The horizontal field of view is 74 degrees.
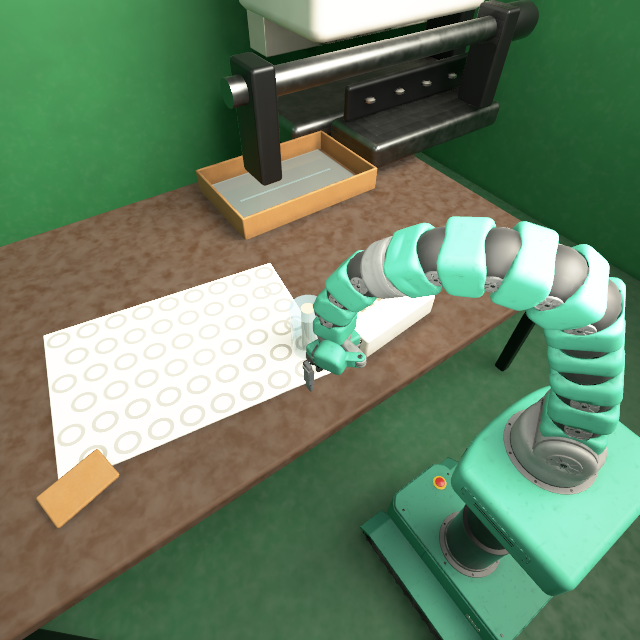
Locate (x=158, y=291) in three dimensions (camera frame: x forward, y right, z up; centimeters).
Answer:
(143.9, -55.3, 9.8)

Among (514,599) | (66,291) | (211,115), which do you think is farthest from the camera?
(211,115)

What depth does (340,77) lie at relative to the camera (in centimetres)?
151.1

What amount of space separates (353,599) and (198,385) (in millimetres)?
961

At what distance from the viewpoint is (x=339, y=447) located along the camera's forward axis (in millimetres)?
1833

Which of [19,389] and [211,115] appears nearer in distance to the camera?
[19,389]

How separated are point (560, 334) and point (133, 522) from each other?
95.6 cm

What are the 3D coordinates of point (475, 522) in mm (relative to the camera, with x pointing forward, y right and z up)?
(1146, 424, -553)

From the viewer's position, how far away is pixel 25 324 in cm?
133.8

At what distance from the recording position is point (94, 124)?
92.13 inches

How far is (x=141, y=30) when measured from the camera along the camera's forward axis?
219.3 cm

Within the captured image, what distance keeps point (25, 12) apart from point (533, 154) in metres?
2.87

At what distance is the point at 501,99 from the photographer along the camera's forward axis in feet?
9.03

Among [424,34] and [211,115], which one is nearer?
[424,34]

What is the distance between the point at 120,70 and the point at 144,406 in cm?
201.2

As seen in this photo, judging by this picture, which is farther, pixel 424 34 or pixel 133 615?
pixel 424 34

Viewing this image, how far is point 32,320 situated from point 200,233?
64.2cm

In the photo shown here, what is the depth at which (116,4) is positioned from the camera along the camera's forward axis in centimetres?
206.8

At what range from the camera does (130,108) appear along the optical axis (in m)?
2.39

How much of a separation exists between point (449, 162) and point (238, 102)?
2.43 metres

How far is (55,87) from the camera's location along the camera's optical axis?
2.13 metres

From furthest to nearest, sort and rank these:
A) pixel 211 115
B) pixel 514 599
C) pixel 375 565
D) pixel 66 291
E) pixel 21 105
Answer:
pixel 211 115, pixel 21 105, pixel 375 565, pixel 66 291, pixel 514 599

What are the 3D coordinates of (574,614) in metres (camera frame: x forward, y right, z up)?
(1.448, 0.878, -1.016)
